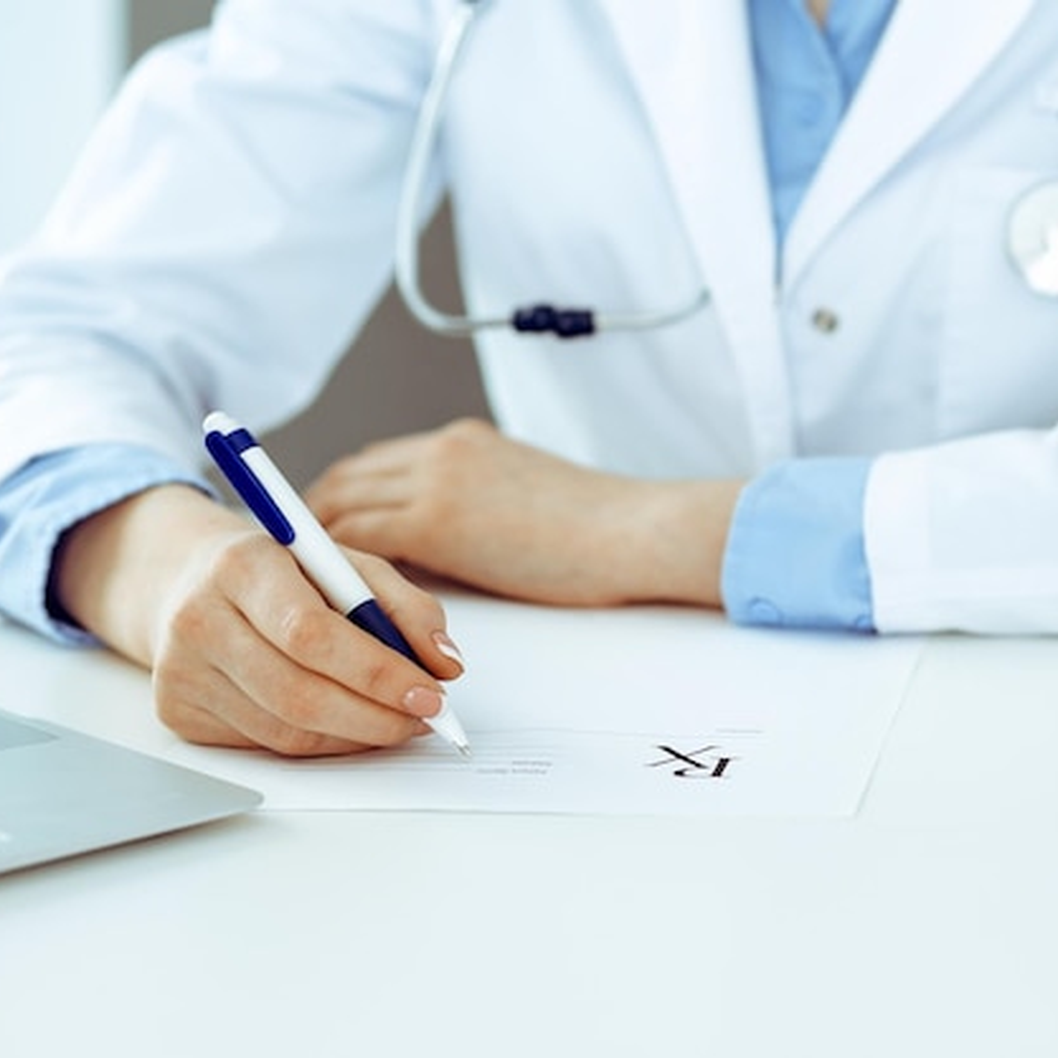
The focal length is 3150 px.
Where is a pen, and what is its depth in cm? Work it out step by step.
Position in the image: (310, 544)
Opposite edges: (206, 417), (470, 754)
Size in the image = sqrt((470 - 206)^2 + (754 - 417)^2) = 428 px
True size: about 13.1 cm
Distance = focal length * true size / size in the image = 3150 * 13.1 / 428 = 96.4 cm
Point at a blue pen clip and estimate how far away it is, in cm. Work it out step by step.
Position in the image: (247, 480)
Opposite edges: (214, 430), (287, 544)
Size in the image = sqrt((287 - 214)^2 + (544 - 430)^2) = 135 px
True size: about 4.2 cm
Distance = focal length * true size / size in the image = 3150 * 4.2 / 135 = 98.0 cm
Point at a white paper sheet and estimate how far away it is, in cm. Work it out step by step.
Position in the image: (625, 719)
Opposite edges: (163, 754), (904, 688)
Size in the image = sqrt((904 - 163)^2 + (754 - 688)^2) = 744 px
True size: about 23.6 cm
Distance = focal length * true size / size in the image = 3150 * 23.6 / 744 = 99.9 cm
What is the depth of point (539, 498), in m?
1.20
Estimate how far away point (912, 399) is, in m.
1.34
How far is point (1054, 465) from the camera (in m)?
1.14
